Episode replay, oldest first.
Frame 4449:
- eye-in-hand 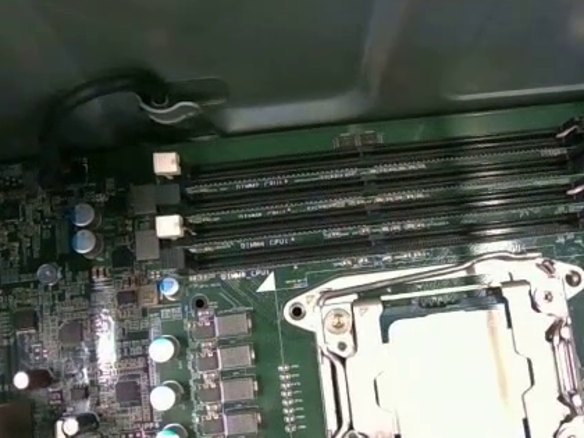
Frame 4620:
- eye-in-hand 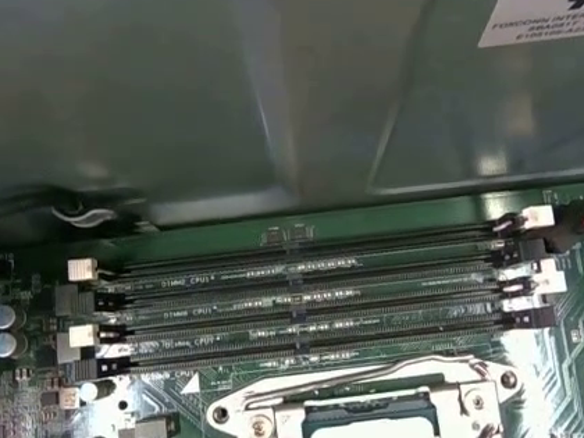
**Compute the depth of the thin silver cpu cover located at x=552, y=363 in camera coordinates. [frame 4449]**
Around 17.1 cm.

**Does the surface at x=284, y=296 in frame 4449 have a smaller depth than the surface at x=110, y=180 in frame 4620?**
No.

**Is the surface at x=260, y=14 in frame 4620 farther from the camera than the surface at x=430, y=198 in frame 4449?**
No.

